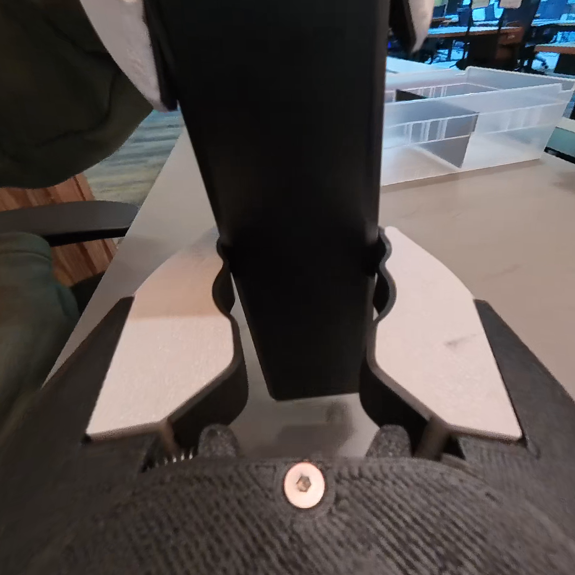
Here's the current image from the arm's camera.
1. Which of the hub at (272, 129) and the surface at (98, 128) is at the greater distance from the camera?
surface at (98, 128)
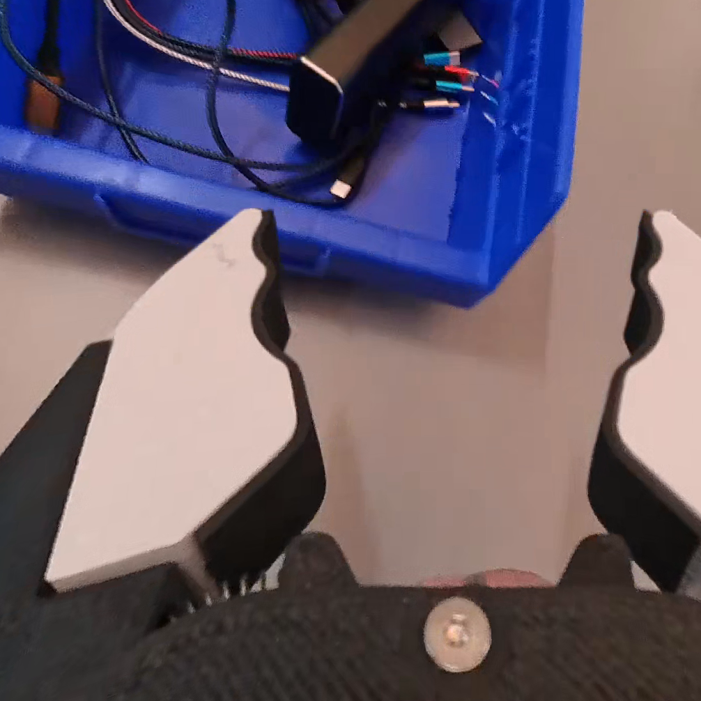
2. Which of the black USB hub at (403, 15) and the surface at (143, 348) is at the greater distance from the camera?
black USB hub at (403, 15)
